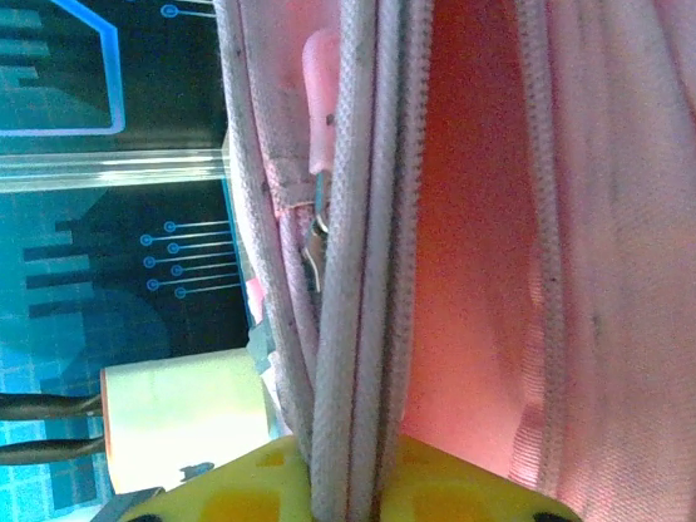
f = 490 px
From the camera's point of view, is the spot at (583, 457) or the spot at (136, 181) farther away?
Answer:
The spot at (136, 181)
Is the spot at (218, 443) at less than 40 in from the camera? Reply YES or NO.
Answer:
YES
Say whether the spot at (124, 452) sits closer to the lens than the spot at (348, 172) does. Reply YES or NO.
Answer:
NO
